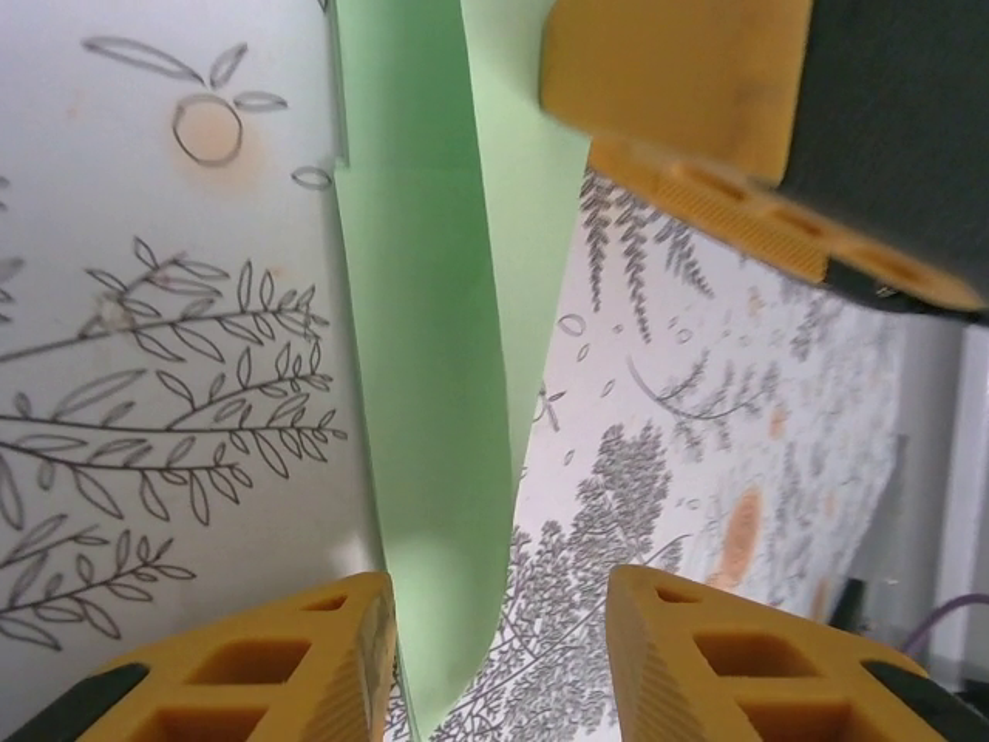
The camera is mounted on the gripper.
- L/R offset to the paper seen at (418, 309): 13 millimeters left.
- up-down alignment to the paper seen at (418, 309), tool frame: 40 millimeters up.
